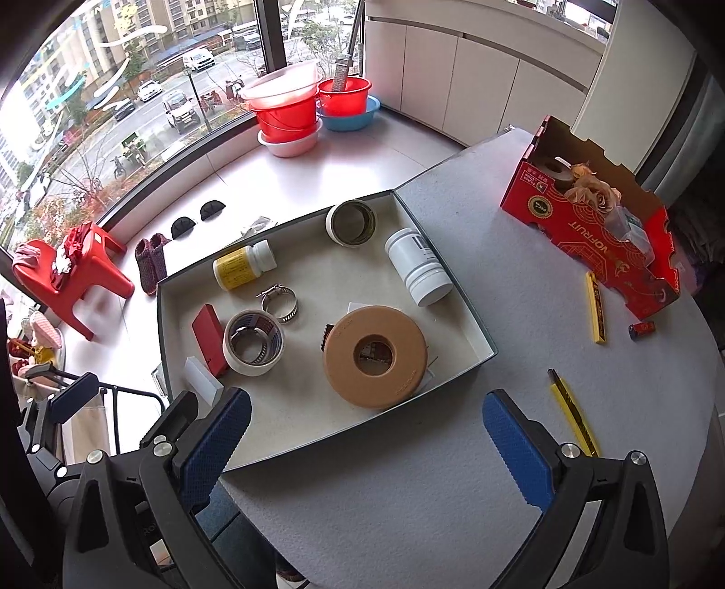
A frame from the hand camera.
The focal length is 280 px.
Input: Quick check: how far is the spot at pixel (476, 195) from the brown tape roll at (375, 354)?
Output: 26.8 cm
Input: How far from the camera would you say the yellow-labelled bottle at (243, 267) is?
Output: 25.3 cm
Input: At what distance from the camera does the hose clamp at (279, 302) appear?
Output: 27.0 cm
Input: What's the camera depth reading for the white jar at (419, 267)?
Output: 24.3 cm
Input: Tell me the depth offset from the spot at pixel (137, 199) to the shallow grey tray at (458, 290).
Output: -69.3 cm
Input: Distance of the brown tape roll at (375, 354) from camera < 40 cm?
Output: yes
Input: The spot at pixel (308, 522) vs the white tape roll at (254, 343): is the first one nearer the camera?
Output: yes
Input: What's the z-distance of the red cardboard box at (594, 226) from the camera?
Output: 24.3 cm
